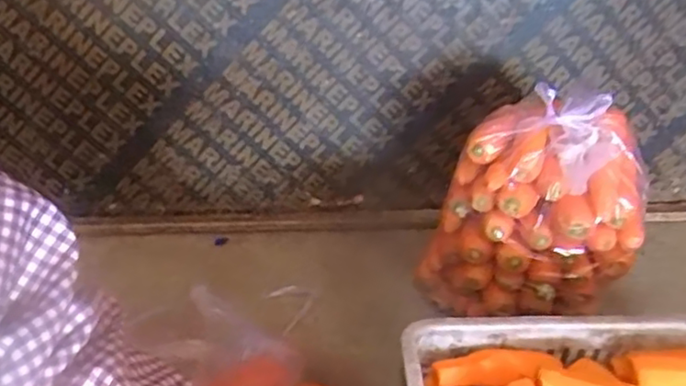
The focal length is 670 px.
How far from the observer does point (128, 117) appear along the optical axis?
1.102m

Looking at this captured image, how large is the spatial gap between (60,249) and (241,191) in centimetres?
87.9

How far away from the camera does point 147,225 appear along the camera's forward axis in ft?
3.732

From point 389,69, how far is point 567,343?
0.568m

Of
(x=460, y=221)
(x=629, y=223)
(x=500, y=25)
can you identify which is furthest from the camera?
(x=500, y=25)

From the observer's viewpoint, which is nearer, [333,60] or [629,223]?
[629,223]

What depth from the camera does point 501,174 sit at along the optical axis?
802 mm

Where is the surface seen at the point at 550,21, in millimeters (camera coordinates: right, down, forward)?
(324, -267, 1059)

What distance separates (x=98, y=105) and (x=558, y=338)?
80.1cm

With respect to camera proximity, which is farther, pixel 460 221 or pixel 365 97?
pixel 365 97

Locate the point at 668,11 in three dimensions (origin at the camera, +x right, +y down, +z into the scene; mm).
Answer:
(500, -279, 1047)

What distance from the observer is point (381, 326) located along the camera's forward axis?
3.156 feet

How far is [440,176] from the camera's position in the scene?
3.788ft

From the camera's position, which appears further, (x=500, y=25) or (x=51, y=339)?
(x=500, y=25)

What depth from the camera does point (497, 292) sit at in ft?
2.864

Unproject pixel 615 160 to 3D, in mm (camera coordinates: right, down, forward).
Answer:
(317, -38, 788)

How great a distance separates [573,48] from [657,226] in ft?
1.083

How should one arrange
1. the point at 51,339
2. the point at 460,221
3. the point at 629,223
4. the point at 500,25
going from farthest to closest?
1. the point at 500,25
2. the point at 460,221
3. the point at 629,223
4. the point at 51,339

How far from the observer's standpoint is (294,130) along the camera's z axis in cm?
111.8

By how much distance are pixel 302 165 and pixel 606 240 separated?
522 millimetres

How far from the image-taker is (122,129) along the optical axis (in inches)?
43.51

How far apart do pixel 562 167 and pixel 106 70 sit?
2.354ft

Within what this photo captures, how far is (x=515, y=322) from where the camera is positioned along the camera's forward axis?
654 mm
